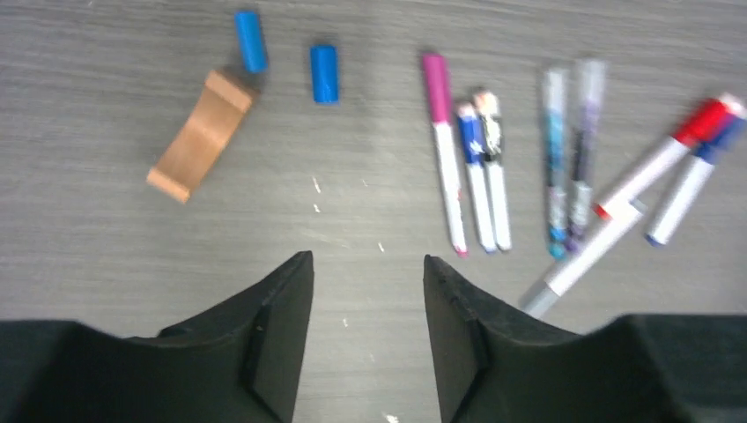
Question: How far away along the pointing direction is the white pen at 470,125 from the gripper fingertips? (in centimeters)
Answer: Approx. 11.2 cm

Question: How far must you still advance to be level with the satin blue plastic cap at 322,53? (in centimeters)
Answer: Approx. 12.0 cm

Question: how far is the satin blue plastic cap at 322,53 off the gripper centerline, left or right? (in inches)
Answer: Left 1.0 in

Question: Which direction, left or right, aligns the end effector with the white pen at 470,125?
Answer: Right

